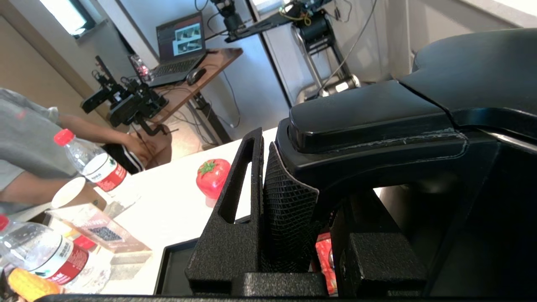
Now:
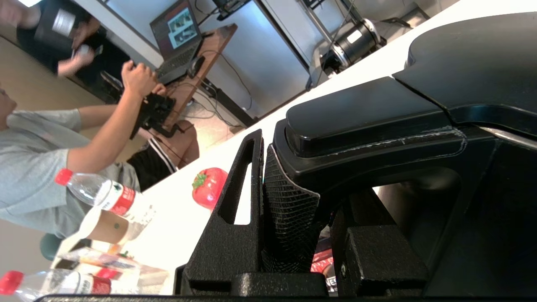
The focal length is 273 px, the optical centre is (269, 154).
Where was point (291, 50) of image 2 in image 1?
[280, 87]
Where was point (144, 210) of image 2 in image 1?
[130, 192]
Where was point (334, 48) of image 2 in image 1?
[323, 92]
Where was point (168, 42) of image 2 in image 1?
[170, 48]
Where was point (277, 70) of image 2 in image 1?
[263, 101]
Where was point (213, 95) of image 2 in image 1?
[201, 107]
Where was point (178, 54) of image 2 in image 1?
[178, 61]
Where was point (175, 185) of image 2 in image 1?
[168, 174]
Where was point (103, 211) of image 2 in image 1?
[87, 184]
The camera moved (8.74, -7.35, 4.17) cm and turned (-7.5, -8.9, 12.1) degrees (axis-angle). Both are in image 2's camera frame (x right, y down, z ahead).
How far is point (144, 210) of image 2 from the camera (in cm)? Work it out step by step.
In image 1: (130, 192)
Lens distortion: small
With the camera's turn undone = (130, 192) rotated by (7.5, 8.9, -12.1) degrees = (188, 177)
Shift in x = 188 − 144 = 44 px
Pixels from centre = 188 − 269 = -81 px
Depth = (focal length × move right − pixels from centre × move ahead) / shift = (273 × 8.74 − (-81) × 4.17) / 44 = (2386.02 − (-337.77)) / 44 = 2723.79 / 44 = 61.9 cm
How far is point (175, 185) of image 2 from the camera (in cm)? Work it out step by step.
In image 1: (168, 174)
Lens distortion: small
With the camera's turn undone = (168, 174) rotated by (7.5, 8.9, -12.1) degrees = (216, 154)
Shift in x = 216 − 175 = 41 px
Pixels from centre = 216 − 269 = -53 px
Depth = (focal length × move right − pixels from centre × move ahead) / shift = (273 × 8.74 − (-53) × 4.17) / 41 = (2386.02 − (-221.01)) / 41 = 2607.03 / 41 = 63.6 cm
